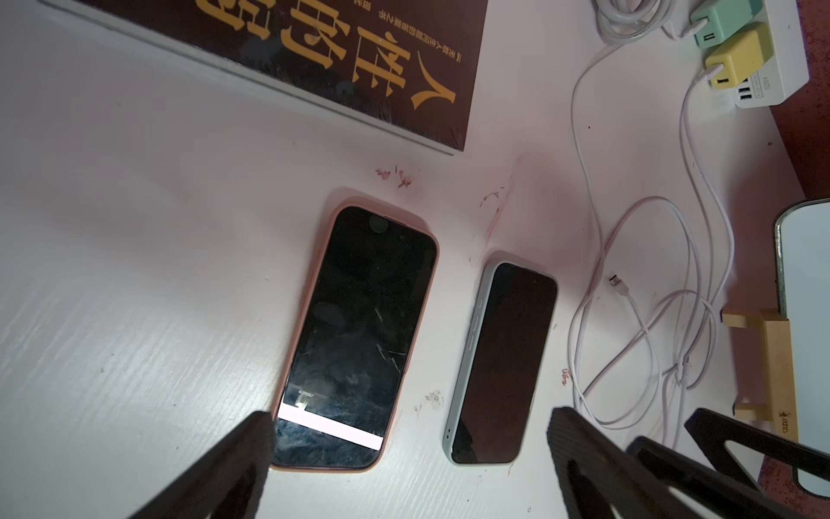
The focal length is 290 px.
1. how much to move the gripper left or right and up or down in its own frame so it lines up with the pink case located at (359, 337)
Left 3.3 cm, then down 3.7 cm.
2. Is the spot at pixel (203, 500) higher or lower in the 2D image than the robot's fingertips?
Lower.
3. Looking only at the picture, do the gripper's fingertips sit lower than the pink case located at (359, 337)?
Yes.
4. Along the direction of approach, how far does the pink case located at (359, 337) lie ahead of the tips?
About 8.0 cm.
